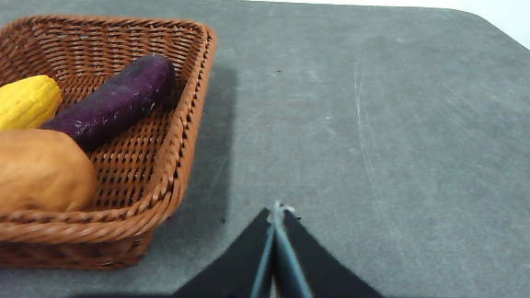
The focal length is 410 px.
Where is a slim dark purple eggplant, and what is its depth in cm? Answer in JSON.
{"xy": [116, 101], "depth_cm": 32.0}
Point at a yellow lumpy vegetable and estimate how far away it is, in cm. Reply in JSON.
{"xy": [17, 104], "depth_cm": 29.8}
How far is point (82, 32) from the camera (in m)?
0.41
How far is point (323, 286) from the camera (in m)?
0.08
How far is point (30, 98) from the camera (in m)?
0.31
